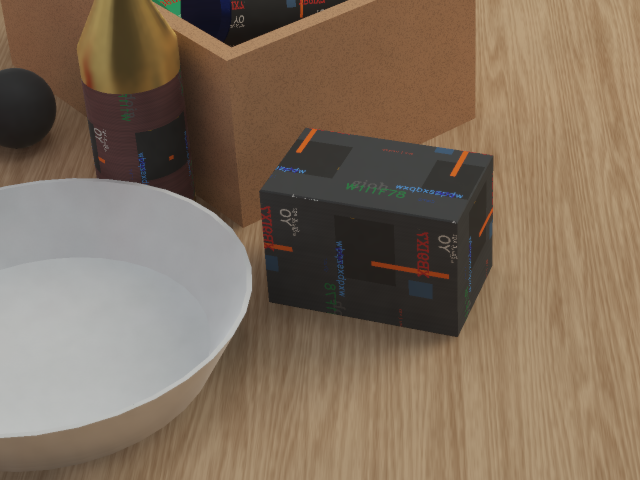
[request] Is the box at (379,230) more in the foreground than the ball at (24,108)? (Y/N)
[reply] Y
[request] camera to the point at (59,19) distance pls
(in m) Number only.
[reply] 1.111
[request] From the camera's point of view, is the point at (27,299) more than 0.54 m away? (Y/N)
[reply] Y
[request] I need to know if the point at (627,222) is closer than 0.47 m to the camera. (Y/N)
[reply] N
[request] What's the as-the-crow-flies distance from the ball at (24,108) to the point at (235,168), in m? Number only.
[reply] 0.175
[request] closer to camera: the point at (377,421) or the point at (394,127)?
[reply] point at (377,421)
